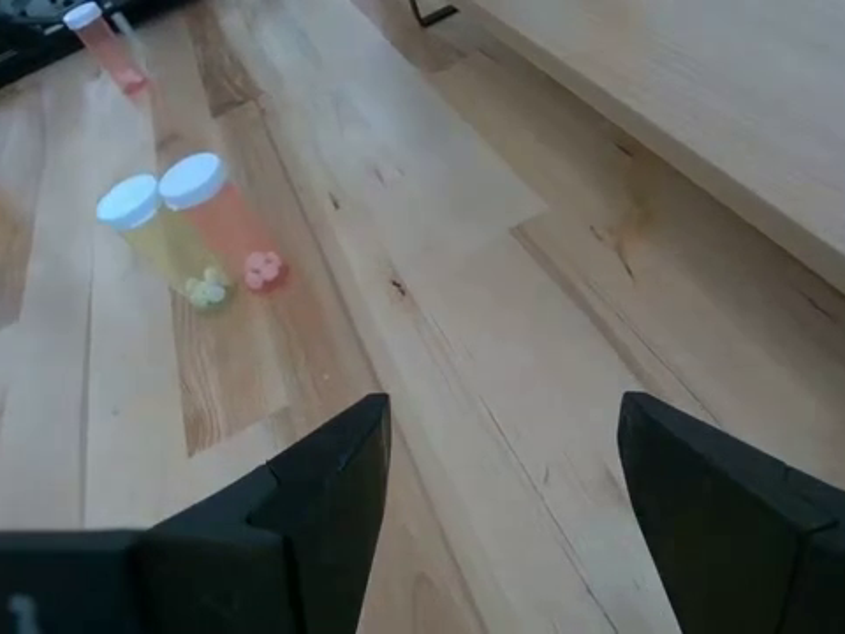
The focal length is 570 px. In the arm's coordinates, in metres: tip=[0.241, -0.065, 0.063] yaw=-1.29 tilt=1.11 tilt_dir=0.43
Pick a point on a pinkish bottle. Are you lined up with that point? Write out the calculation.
Pinkish bottle: pixel (233, 226)
Where the gripper would land if it went straight down: (567, 547)
Gap right in the image: about -0.115 m
Gap up in the image: about 0.123 m
Image right, in the arm's axes = (cos(yaw), sin(yaw)) = (cos(-1.29), sin(-1.29)) = (0.277, -0.961)
Image up, in the arm's axes = (-sin(yaw), cos(yaw)) = (0.961, 0.277)
Move = gap right * image right + gap up * image up = -0.115 * (0.277, -0.961) + 0.123 * (0.961, 0.277) = (0.086, 0.145) m
Target = tip + move = (0.241, -0.065) + (0.086, 0.145) = (0.327, 0.080) m
Length of the move = sqrt(0.086^2 + 0.145^2) = 0.169 m
Lined up (within 0.02 m)? 0.169 >= 0.02, so no
